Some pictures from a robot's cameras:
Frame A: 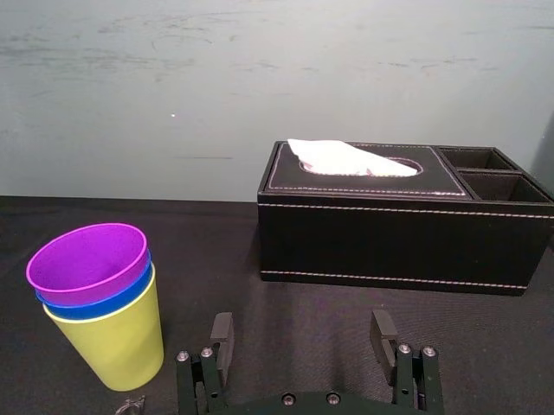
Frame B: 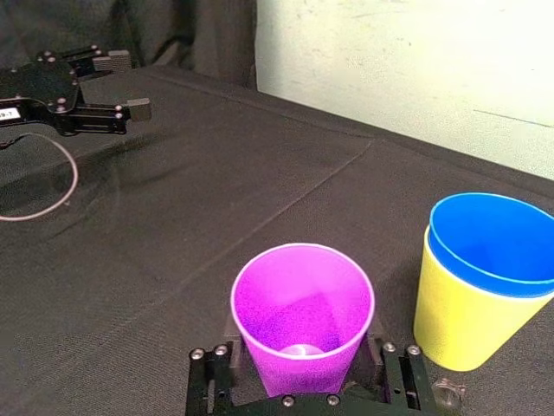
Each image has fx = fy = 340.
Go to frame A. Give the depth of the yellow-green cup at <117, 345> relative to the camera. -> roughly 20 cm
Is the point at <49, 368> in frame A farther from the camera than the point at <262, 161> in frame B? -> nope
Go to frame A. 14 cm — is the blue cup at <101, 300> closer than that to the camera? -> nope
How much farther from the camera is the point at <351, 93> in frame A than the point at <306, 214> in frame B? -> 29 cm
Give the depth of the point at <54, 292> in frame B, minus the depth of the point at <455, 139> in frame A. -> -38 cm
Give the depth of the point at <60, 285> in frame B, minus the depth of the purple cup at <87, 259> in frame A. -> 5 cm
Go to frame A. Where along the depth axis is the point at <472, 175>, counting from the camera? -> roughly 31 cm
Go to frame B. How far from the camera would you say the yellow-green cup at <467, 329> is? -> roughly 17 cm
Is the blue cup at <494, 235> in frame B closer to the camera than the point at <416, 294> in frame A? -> yep
